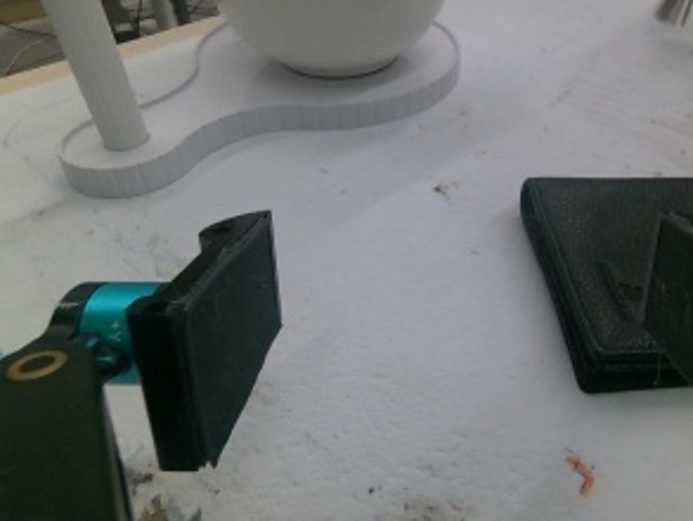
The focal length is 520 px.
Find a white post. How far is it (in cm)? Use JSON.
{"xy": [105, 100], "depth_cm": 22.6}
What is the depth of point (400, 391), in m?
0.166
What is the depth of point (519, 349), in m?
0.180
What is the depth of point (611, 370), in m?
0.161
